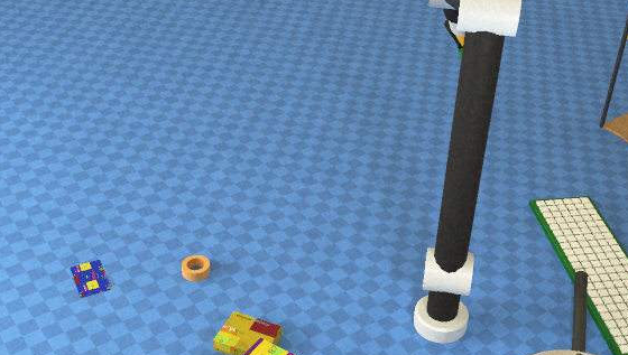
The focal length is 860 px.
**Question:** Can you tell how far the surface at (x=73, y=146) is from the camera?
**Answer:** Approximately 188 centimetres.

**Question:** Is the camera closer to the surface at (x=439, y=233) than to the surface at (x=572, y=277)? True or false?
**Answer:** true

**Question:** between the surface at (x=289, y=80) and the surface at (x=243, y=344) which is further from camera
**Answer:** That's the surface at (x=289, y=80).

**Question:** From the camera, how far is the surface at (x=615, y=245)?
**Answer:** Roughly 162 centimetres from the viewpoint.

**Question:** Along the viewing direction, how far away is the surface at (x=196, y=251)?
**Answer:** I'd say 160 centimetres.

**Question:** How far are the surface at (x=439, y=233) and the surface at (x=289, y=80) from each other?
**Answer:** Somewhere around 91 centimetres.

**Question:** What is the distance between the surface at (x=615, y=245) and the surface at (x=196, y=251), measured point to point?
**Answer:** roughly 79 centimetres

